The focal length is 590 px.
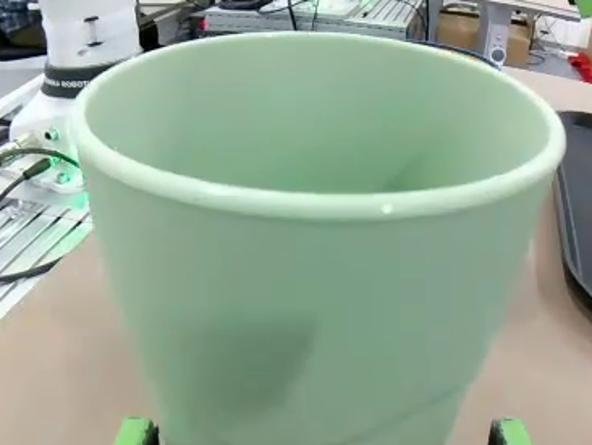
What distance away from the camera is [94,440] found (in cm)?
22.5

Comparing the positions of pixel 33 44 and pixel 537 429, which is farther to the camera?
pixel 33 44

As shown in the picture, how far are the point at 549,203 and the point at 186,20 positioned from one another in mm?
1668

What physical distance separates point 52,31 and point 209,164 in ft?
1.798

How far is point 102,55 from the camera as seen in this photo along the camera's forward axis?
601 millimetres

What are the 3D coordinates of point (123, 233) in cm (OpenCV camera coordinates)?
(-2.5, 0.1, 8.4)

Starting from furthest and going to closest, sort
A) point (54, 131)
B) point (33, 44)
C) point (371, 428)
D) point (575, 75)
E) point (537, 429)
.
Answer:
point (575, 75)
point (33, 44)
point (54, 131)
point (537, 429)
point (371, 428)

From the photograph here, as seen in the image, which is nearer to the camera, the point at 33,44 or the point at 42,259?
the point at 42,259

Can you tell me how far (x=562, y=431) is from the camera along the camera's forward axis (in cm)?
22.9

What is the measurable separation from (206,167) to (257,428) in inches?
2.60

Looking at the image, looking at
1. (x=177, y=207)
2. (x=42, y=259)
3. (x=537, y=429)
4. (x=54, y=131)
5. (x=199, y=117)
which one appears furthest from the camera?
(x=54, y=131)

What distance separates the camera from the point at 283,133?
14.6cm

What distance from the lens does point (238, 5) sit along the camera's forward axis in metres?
1.686

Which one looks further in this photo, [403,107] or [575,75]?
[575,75]

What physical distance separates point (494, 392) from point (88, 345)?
0.196 metres

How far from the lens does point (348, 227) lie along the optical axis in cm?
7.0

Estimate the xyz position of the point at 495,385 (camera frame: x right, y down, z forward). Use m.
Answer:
(0.092, 0.075, 0.254)

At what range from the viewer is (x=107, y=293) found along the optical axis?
0.308m

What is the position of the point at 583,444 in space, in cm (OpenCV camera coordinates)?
(12.5, 9.5, 22.2)

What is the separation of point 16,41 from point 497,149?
2.395 m

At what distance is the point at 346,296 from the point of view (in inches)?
3.00

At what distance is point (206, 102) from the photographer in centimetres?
13.5

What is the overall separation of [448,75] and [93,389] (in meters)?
0.206
